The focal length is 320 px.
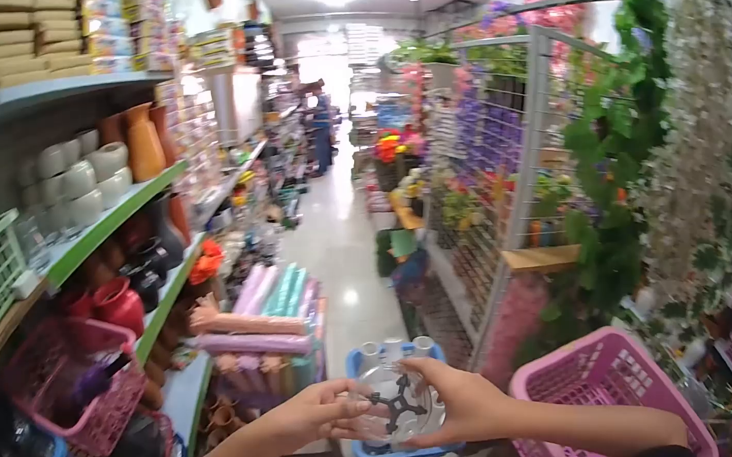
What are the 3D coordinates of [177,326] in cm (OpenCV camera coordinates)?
(-91.4, 46.5, 128.0)

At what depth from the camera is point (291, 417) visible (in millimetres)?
264

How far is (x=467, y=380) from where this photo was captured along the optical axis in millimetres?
286

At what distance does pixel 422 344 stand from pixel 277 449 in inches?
28.63

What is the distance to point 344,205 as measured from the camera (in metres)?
4.28

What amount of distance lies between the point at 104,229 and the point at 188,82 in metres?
1.06

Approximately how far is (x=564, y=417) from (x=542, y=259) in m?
0.61

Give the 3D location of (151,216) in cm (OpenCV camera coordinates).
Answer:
(-75.0, -5.0, 92.0)

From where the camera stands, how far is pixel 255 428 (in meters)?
0.26

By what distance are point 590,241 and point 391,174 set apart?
1.76 metres

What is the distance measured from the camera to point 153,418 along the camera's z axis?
2.059 ft

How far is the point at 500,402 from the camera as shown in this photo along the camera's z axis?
259 millimetres

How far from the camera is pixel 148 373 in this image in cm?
84.4

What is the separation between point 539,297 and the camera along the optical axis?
2.756 ft

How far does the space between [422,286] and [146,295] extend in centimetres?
150.6

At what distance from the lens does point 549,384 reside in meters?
0.44

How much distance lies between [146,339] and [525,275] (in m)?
1.13

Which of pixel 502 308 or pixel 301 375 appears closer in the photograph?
pixel 301 375

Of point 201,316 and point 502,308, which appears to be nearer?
point 201,316

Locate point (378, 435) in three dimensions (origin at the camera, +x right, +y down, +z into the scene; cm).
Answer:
(1.5, 22.0, 28.5)
